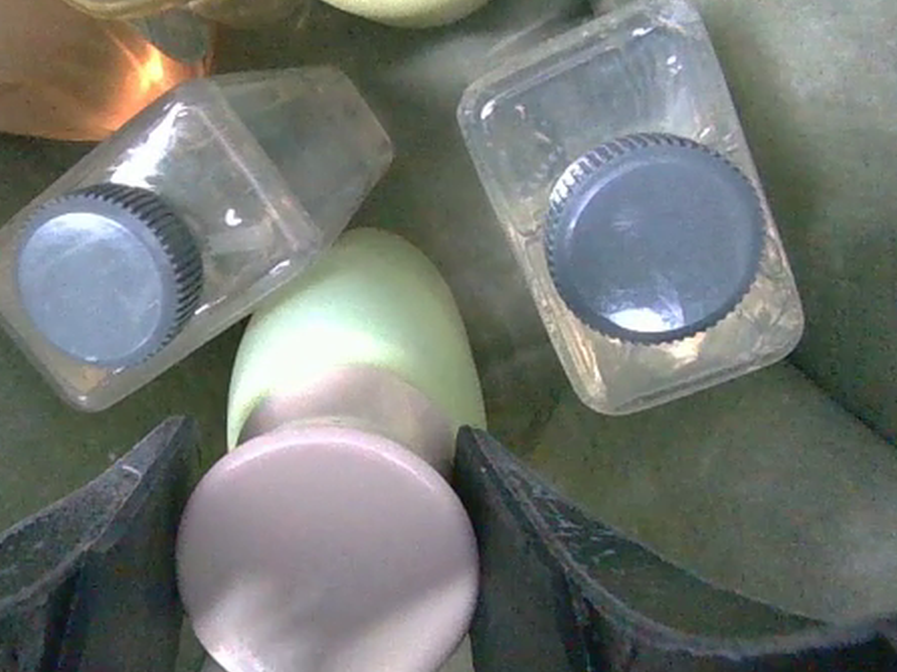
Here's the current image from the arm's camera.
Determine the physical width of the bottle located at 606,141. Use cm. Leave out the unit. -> 4.4
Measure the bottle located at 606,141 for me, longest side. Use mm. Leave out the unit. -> 73
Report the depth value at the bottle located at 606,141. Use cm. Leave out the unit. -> 14.3
